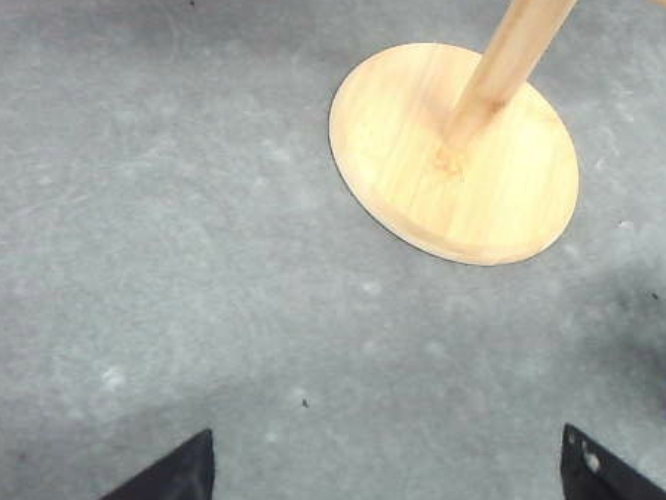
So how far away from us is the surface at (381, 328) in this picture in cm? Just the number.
32.8
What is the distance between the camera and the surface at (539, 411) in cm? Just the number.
32.3
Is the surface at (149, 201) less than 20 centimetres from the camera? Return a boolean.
False
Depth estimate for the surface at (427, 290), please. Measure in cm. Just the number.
34.5
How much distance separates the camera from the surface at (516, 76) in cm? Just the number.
33.2
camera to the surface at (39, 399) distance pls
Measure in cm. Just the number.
27.6
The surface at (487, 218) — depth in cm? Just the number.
36.4
